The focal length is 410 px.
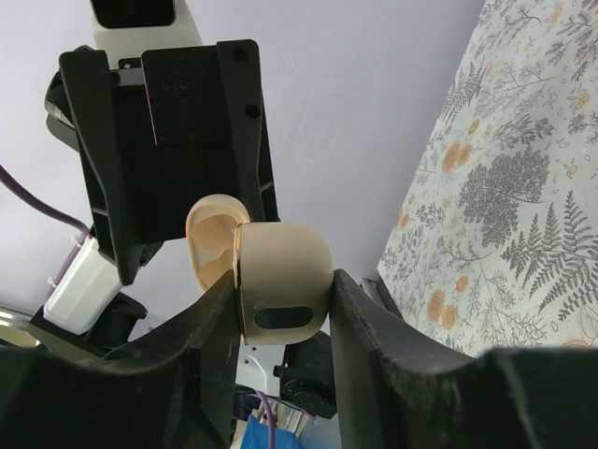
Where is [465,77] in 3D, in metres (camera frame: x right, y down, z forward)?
(0.252, -0.223, 0.618)

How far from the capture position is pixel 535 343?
1.027 ft

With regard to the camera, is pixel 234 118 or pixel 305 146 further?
pixel 305 146

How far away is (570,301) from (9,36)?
2.831ft

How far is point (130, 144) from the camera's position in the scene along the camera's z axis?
0.652 feet

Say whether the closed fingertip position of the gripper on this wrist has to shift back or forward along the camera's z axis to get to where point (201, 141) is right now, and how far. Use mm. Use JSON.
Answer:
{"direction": "forward", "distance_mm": 69}

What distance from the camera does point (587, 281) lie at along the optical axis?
0.286m

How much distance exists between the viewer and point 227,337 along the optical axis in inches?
4.25

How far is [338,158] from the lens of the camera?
0.745m

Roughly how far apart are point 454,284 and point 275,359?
22.5 cm

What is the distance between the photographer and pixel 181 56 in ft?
0.692

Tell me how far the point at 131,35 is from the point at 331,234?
60.4 centimetres

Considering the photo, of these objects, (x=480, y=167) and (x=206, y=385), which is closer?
(x=206, y=385)

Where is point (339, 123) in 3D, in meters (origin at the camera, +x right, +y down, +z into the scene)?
(0.072, -0.180, 0.729)

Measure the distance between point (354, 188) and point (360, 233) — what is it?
89mm

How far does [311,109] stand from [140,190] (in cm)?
55.8

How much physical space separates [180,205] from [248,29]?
0.570 meters

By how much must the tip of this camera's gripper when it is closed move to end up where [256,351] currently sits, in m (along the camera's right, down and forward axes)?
(-0.046, 0.131, 0.330)

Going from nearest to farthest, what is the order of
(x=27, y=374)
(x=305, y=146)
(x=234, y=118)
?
(x=27, y=374)
(x=234, y=118)
(x=305, y=146)

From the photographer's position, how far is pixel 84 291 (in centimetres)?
41.6

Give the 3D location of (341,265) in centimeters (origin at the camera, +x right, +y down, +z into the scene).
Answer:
(8.3, 8.0, 80.1)

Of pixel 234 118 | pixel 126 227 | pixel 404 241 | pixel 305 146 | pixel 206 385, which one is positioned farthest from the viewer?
pixel 305 146

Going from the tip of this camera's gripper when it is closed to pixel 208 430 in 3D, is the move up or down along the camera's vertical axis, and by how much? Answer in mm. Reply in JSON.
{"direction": "down", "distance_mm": 23}

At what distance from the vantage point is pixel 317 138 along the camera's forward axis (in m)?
0.735

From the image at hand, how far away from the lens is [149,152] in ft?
0.669

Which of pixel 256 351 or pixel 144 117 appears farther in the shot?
pixel 256 351

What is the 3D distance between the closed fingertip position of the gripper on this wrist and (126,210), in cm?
7.9
